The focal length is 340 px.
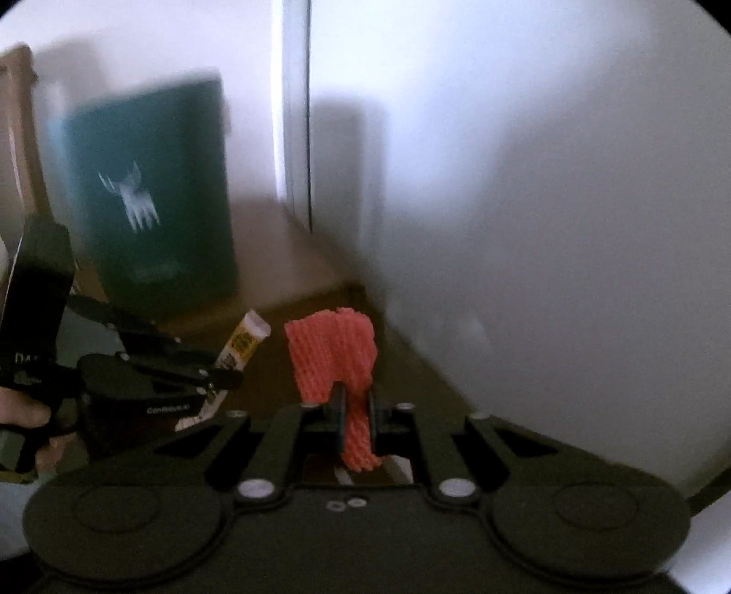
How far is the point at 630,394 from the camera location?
0.26m

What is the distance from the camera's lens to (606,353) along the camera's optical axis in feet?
0.91

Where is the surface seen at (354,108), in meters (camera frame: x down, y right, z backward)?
(-0.326, -0.006, -0.496)

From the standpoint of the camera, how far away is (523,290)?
352 millimetres

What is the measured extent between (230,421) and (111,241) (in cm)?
35.5

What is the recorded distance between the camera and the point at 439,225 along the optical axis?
436 mm

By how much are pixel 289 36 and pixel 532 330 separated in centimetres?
65.0

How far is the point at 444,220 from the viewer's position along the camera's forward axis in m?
0.42

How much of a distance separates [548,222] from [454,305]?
0.19 m

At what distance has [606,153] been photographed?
0.21m

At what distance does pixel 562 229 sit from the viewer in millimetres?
284

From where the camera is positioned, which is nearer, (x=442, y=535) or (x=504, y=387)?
(x=442, y=535)

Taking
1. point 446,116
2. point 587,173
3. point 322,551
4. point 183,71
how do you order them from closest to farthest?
point 322,551 → point 587,173 → point 446,116 → point 183,71

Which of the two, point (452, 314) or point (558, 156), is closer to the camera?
point (558, 156)

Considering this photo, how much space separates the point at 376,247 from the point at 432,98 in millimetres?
274

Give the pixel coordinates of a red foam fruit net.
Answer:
(336, 354)

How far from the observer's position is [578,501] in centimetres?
4.8

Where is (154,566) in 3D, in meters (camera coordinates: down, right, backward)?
(0.036, -0.029, -0.034)
